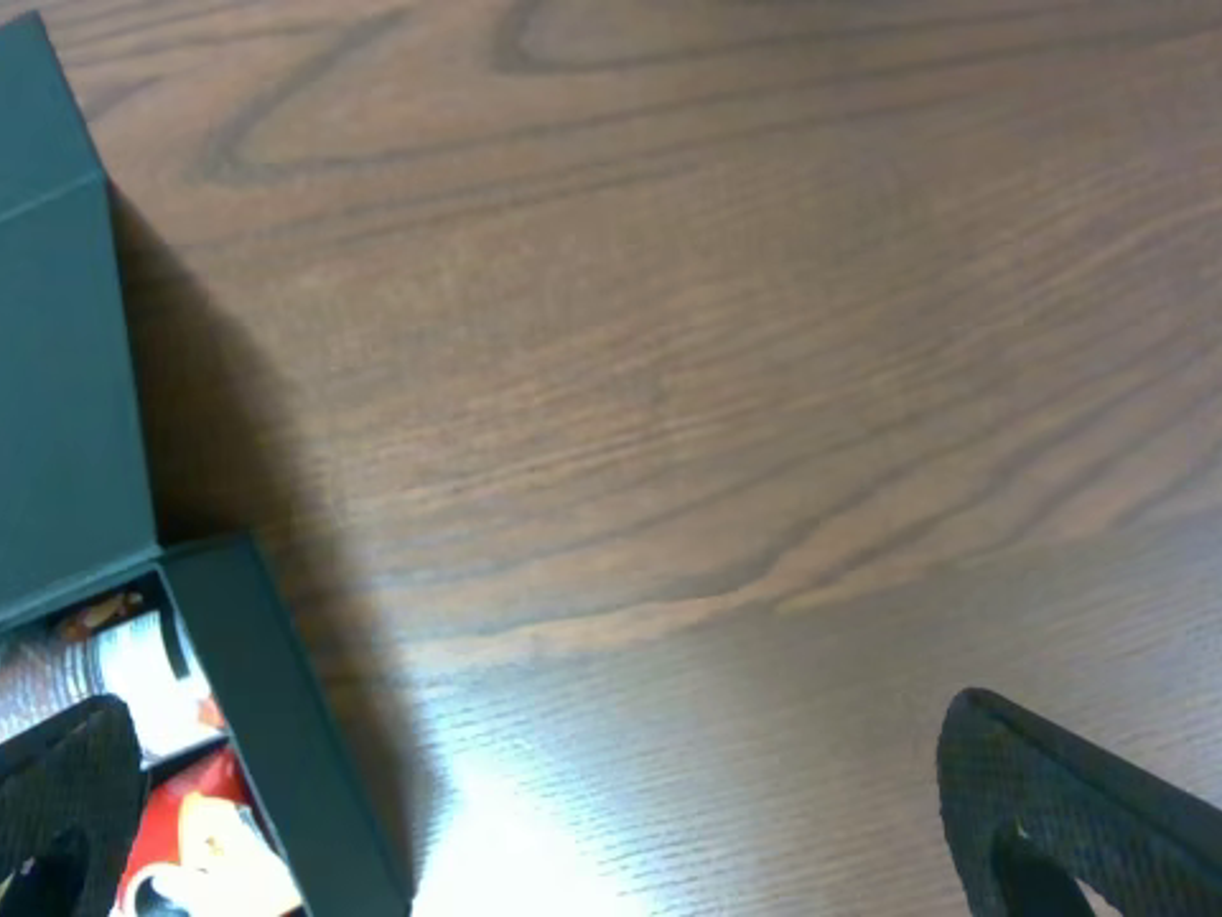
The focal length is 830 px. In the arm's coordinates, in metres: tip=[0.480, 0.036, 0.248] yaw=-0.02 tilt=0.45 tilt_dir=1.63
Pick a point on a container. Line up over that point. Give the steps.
Container: at (268, 714)
Going straight down, the gripper lands at: (552, 548)
Error right in the image ~ -0.104 m
Error up in the image ~ -0.058 m
Image right, in the arm's axes = (cos(yaw), sin(yaw)) = (cos(-0.02), sin(-0.02)) = (1.000, -0.020)
Image up, in the arm's axes = (-sin(yaw), cos(yaw)) = (0.020, 1.000)
Move = error right * image right + error up * image up = -0.104 * (1.000, -0.020) + (-0.058) * (0.020, 1.000) = (-0.105, -0.056) m
Goal = tip + move = (0.480, 0.036) + (-0.105, -0.056) = (0.375, -0.020) m
Length of the move = sqrt((-0.105)**2 + (-0.056)**2) = 0.119 m
Lined up already (within 0.02 m)? 0.119 >= 0.02, so no
